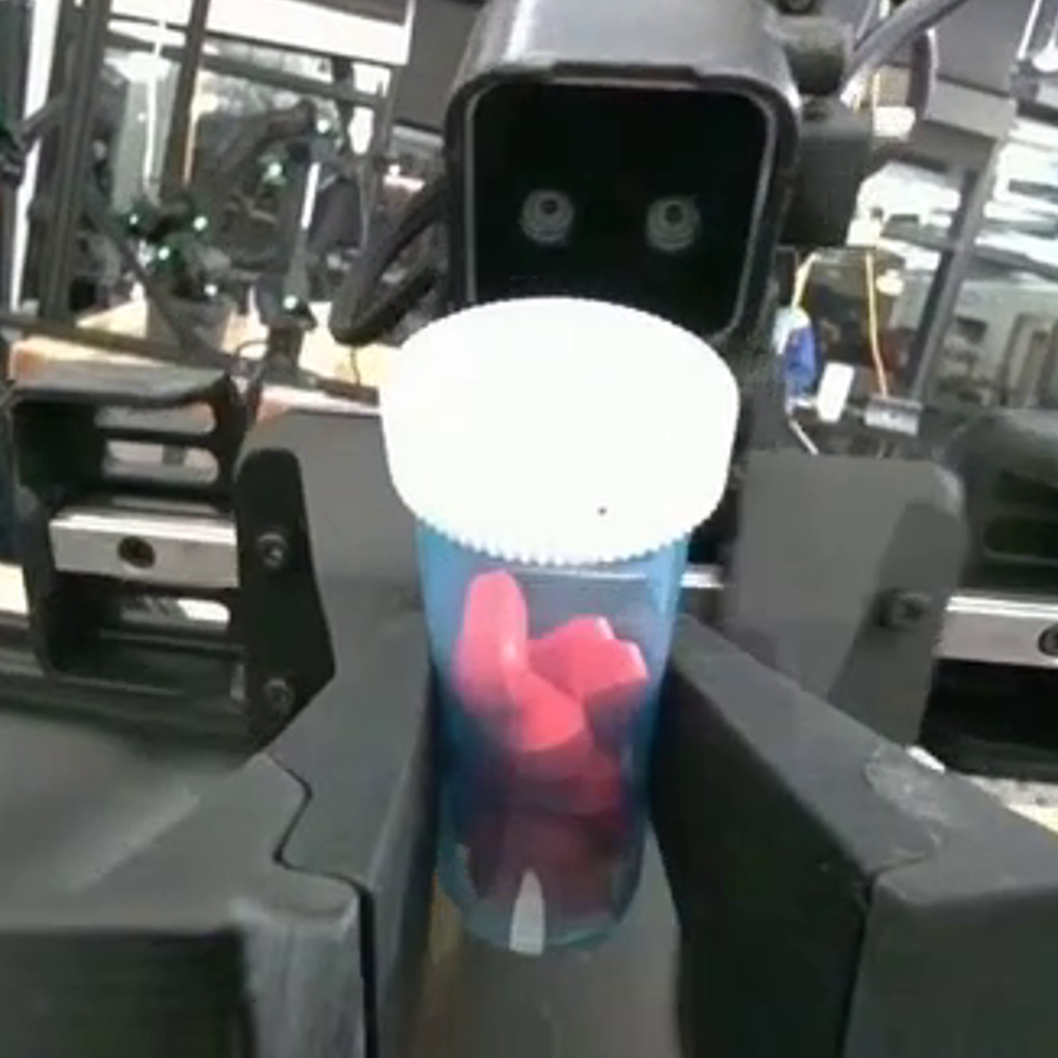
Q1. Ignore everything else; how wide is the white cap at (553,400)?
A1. 2.5 cm

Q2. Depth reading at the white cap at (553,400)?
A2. 7.6 cm

